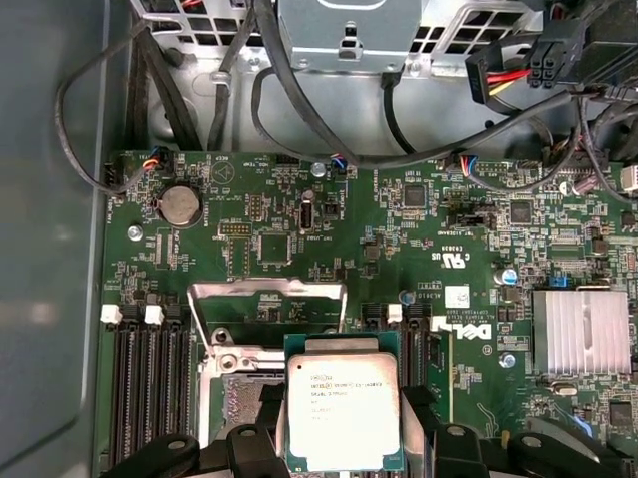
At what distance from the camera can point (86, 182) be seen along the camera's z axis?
0.19m

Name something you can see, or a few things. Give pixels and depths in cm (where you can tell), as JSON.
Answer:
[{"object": "finned silver heatsink", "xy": [583, 331], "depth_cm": 19.9}, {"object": "cpu cover", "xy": [267, 286]}, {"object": "green board", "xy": [329, 215], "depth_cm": 20.7}]

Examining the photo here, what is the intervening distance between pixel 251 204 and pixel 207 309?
0.06 m

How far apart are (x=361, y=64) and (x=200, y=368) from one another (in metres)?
0.16

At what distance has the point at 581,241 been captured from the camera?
0.21 metres

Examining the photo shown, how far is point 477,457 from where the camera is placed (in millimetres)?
91

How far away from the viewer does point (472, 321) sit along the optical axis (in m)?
0.21

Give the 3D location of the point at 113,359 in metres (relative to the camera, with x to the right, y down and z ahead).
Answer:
(-0.103, 0.061, 0.197)

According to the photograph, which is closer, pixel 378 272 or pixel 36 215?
pixel 36 215

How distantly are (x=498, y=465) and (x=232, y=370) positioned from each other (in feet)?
0.44

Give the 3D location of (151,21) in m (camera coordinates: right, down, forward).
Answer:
(-0.085, -0.111, 0.202)

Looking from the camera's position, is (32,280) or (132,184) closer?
(32,280)

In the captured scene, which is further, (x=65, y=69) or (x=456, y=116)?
(x=456, y=116)

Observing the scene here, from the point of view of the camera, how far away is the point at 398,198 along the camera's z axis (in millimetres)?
213

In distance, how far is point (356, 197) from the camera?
0.696ft

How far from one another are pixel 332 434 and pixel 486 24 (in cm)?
20.5

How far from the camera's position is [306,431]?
0.14 meters

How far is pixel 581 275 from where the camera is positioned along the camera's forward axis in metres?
0.21
